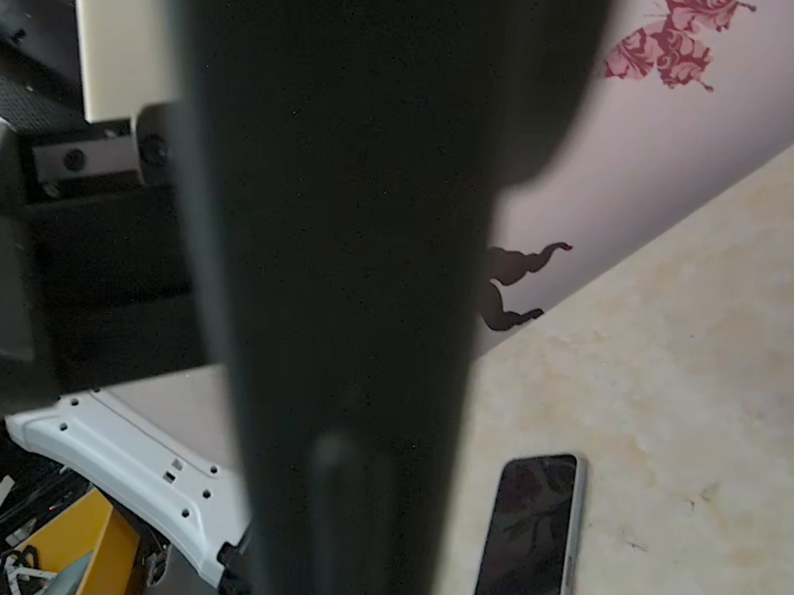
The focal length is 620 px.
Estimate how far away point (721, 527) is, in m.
0.409
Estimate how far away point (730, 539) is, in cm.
40.0
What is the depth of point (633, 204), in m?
0.760
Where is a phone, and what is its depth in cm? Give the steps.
Location: (532, 529)
Edge pixels: (485, 544), (574, 555)
Apparent size = √((574 - 485)² + (555 - 544)²) = 90 px
Physical size ≈ 7.0 cm
Depth = focal length × physical size / apparent size = 620 × 7.0 / 90 = 48.2 cm
